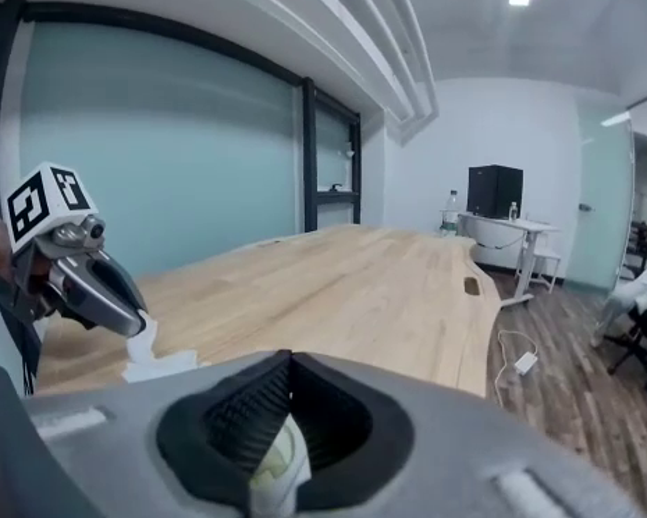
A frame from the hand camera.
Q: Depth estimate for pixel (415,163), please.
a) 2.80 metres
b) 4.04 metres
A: a)
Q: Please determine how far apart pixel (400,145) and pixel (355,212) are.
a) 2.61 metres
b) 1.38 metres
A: b)
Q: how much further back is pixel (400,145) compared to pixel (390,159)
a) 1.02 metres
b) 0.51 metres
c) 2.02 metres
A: b)
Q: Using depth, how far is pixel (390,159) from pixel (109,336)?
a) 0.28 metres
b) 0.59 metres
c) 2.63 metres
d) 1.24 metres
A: c)
